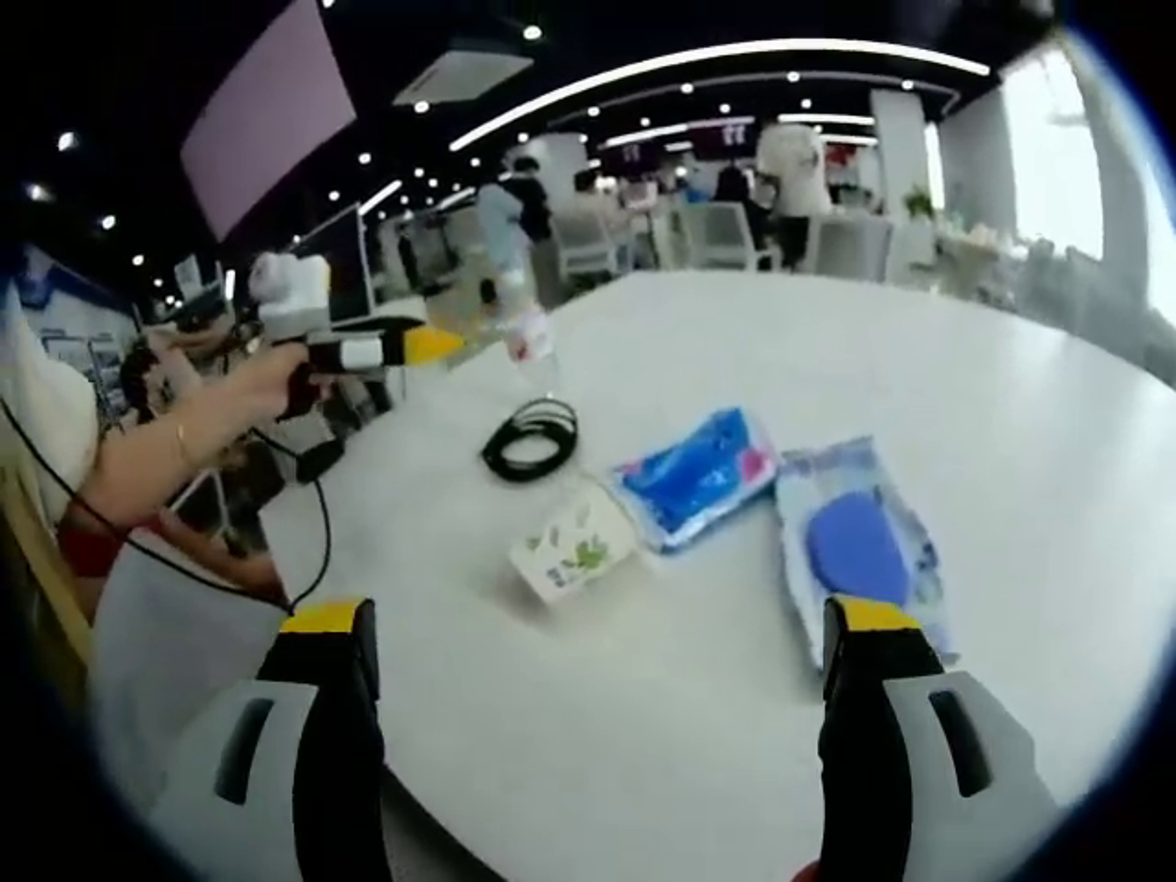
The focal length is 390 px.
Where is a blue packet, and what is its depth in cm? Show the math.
Position in the image: (688, 486)
Edge pixels: (679, 443), (721, 518)
Size in pixels = sqrt((721 - 679)^2 + (518 - 443)^2) = 86 px
Real size: about 7.0 cm
Distance from the camera = focal length * real size / size in pixels = 390 * 7.0 / 86 = 31.7 cm
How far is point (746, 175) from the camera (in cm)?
225.5
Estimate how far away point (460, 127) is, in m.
3.491
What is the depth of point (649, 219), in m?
3.236
